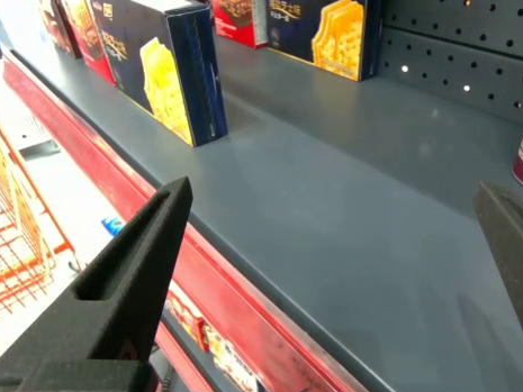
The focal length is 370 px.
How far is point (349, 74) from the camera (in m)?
0.439
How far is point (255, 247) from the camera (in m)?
0.235
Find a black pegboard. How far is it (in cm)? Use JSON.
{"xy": [492, 82], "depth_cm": 37.1}
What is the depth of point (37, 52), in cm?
49.8
